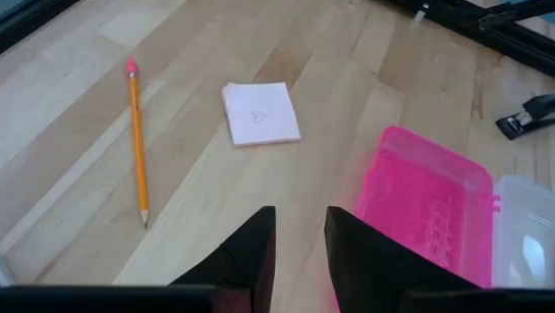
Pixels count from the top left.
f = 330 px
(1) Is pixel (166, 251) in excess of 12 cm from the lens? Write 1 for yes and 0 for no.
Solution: 1
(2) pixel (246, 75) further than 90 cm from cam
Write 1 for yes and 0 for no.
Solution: 0
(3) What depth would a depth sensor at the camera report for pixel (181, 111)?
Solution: 35.9 cm
